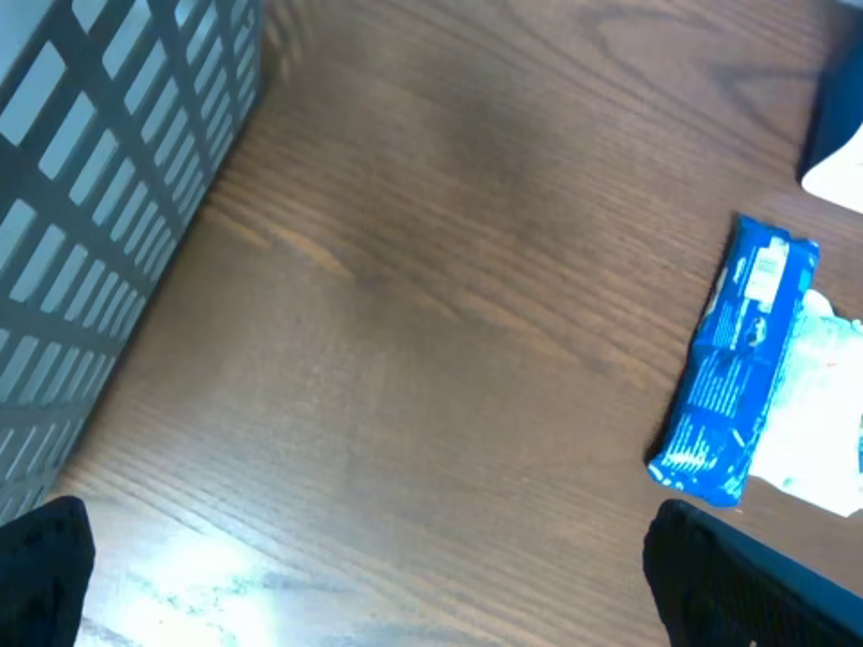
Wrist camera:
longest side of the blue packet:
19cm
